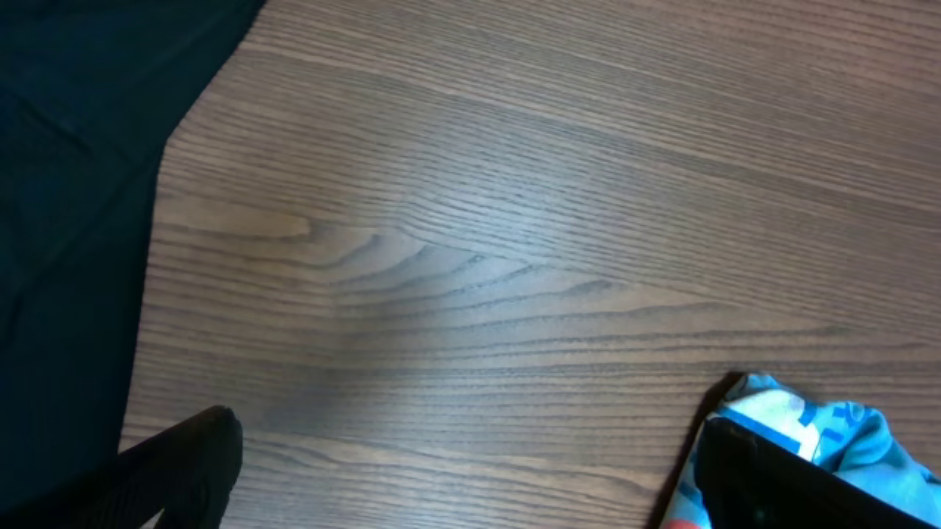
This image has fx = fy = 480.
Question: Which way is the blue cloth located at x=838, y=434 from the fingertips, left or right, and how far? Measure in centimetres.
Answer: Just about 23 cm to the right.

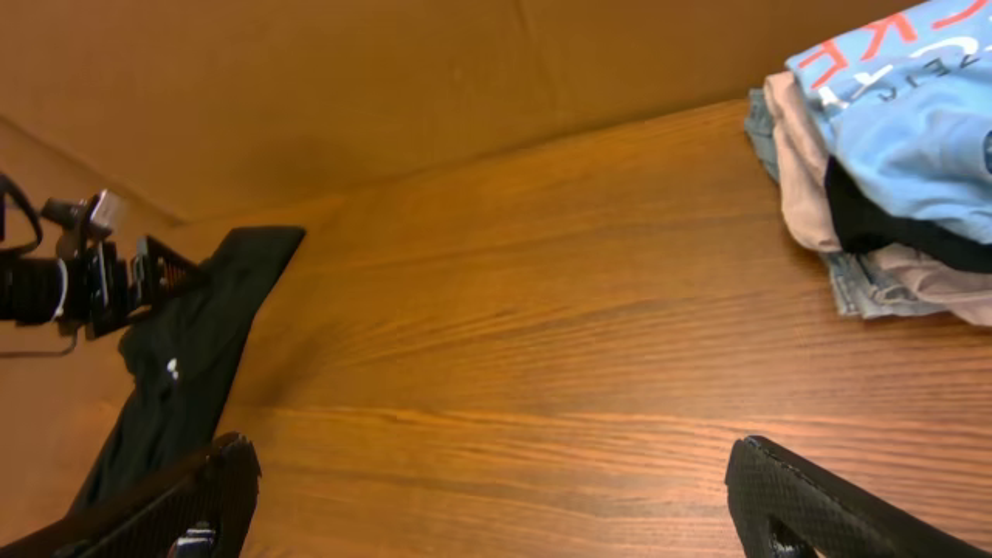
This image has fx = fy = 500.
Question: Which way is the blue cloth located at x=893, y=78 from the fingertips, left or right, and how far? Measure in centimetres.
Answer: Just about 29 cm to the right.

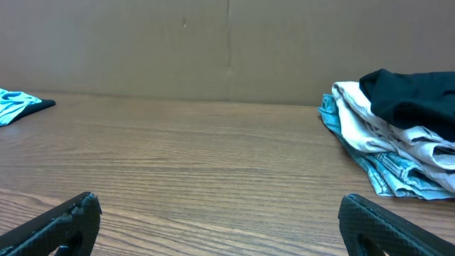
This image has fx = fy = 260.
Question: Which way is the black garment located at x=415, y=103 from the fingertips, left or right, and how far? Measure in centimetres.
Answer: Just about 23 cm to the right.

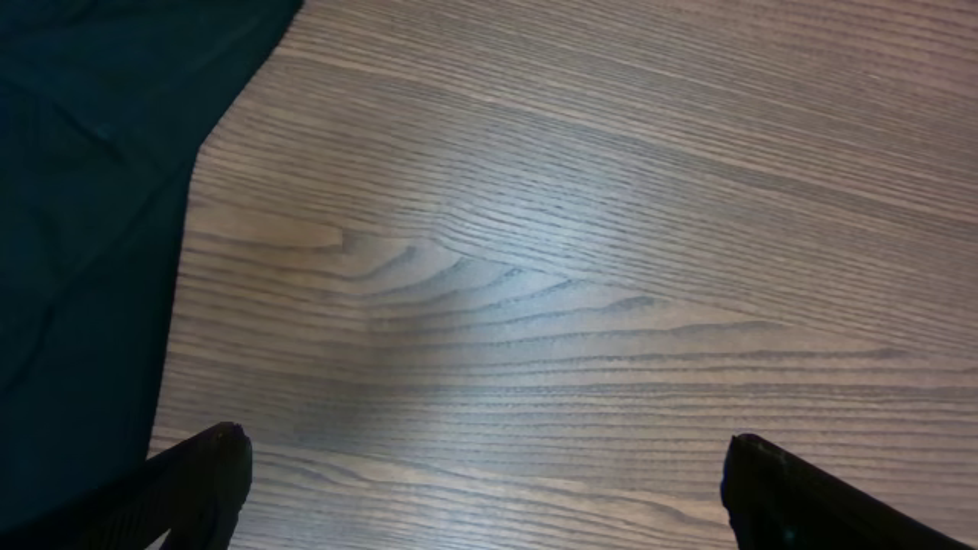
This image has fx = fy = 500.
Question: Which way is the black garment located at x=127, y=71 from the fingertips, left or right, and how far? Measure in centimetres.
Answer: Just about 18 cm to the left.

